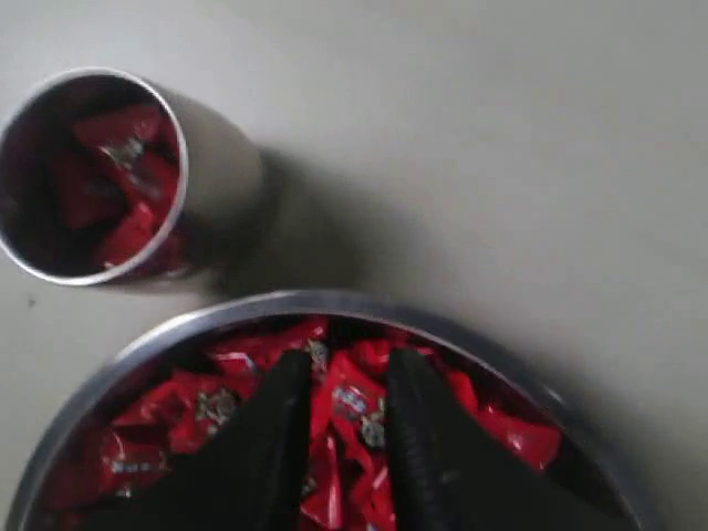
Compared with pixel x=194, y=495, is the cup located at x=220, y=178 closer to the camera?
No
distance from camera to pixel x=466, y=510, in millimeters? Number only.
62
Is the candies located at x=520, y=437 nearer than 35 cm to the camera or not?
Yes
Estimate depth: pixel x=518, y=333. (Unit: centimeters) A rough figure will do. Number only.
20
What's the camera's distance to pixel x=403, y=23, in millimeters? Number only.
220
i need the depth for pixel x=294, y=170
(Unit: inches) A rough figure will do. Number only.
9
